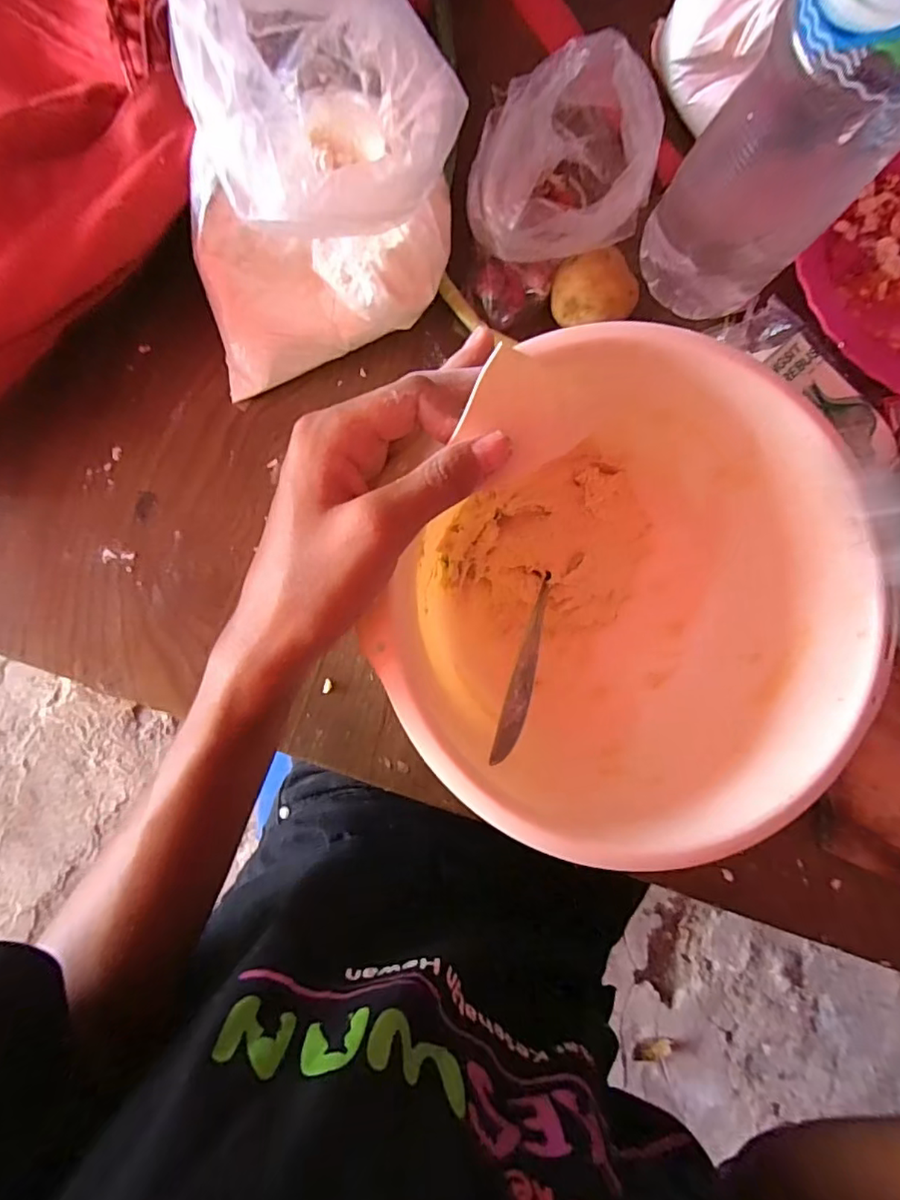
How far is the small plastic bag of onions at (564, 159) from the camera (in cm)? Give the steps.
Edges: (613, 30), (491, 325)
Actual size ≈ 18.0 cm
Size in pixels = √((613 − 491)² + (325 − 30)²) = 319 px
Focal length ≈ 560 px
Depth = focal length × actual size / size in pixels = 560 × 18.0 / 319 = 31.6 cm
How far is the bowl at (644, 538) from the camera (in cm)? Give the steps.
Edges: (627, 322), (627, 870)
Actual size ≈ 29.7 cm
Size in pixels = 870 − 322 = 548 px
Depth = focal length × actual size / size in pixels = 560 × 29.7 / 548 = 30.4 cm
